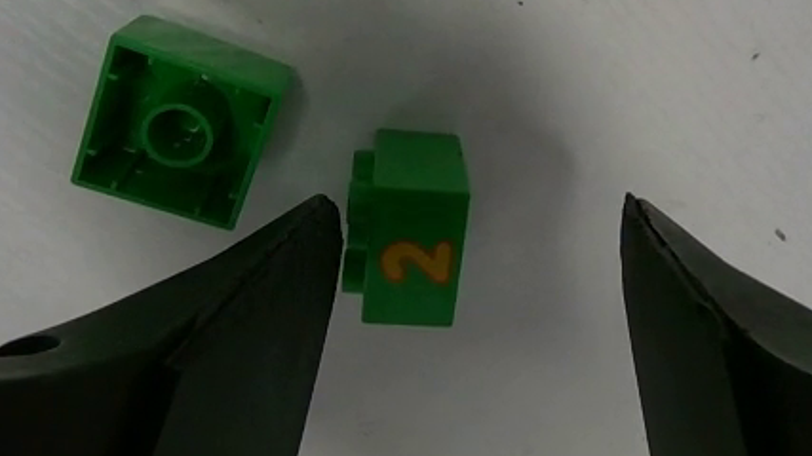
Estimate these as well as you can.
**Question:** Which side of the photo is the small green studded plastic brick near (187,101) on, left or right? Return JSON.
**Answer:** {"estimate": "left"}

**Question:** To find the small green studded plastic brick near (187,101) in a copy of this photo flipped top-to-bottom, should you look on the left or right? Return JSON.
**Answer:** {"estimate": "left"}

